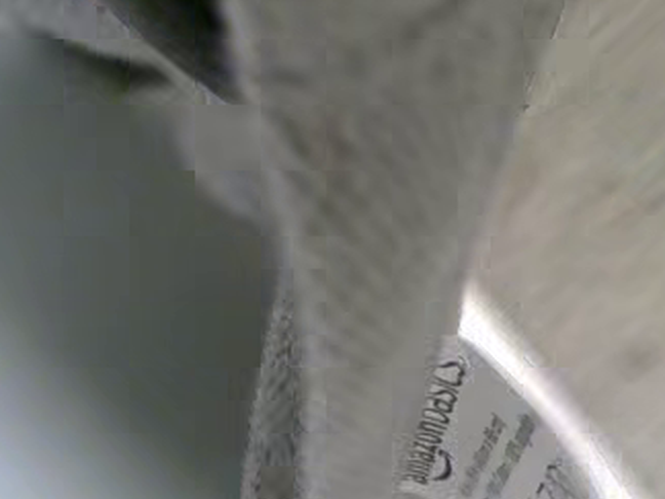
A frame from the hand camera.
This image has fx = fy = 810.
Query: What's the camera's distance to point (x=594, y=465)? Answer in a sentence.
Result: The camera sees point (x=594, y=465) at a depth of 60.6 cm.
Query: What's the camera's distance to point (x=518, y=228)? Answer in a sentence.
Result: In camera coordinates, point (x=518, y=228) has a depth of 67.5 cm.
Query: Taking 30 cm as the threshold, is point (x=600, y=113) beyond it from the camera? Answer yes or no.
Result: yes
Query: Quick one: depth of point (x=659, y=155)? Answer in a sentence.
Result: Point (x=659, y=155) sits 60.0 cm from the camera.
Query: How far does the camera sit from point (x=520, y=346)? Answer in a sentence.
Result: The distance from the camera to point (x=520, y=346) is 66.8 cm.
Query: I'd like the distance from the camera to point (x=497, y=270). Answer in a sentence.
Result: Point (x=497, y=270) lies at roughly 68.7 cm from the camera.
